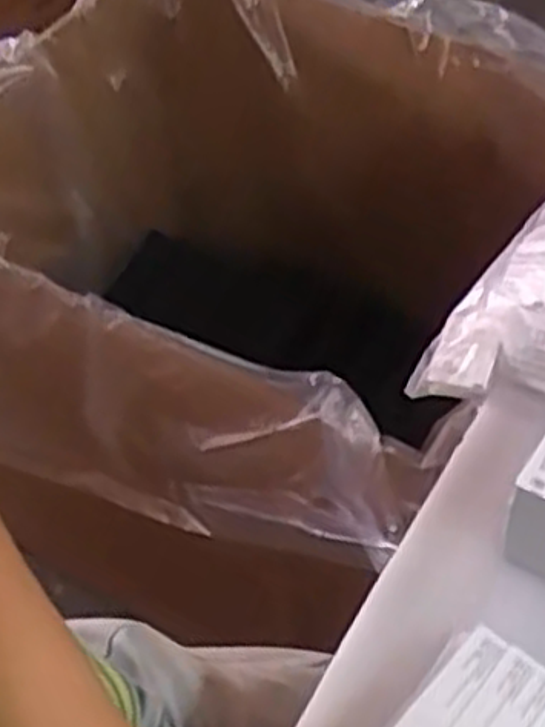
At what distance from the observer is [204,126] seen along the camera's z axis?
127.9 cm

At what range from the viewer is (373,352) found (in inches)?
52.31

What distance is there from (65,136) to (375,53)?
349 mm

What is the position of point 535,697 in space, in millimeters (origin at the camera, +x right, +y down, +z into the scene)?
(106, 135, 418)

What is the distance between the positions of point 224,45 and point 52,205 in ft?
0.949

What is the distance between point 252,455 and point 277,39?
1.886ft

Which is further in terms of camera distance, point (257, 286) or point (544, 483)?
point (257, 286)

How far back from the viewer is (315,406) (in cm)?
76.6

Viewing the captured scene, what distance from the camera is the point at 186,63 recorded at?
124.3cm

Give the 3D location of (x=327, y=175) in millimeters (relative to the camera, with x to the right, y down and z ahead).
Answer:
(66, -225, 1241)

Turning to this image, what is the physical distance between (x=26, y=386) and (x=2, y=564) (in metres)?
0.553

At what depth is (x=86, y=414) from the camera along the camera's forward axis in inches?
35.45

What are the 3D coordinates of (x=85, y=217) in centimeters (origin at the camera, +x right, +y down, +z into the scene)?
(-22.0, -17.1, 120.1)

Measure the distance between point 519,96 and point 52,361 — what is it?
1.782ft

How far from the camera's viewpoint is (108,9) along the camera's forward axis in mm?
1163

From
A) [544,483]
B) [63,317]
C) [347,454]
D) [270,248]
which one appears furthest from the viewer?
[270,248]

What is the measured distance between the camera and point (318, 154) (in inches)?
48.58

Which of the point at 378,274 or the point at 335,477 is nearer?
the point at 335,477

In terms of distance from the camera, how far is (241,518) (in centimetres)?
84.9

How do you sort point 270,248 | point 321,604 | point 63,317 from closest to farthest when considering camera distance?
point 63,317 < point 321,604 < point 270,248

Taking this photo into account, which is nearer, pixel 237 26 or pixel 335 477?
pixel 335 477

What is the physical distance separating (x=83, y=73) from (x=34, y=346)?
452 millimetres

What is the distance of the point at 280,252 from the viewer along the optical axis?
133.5 centimetres
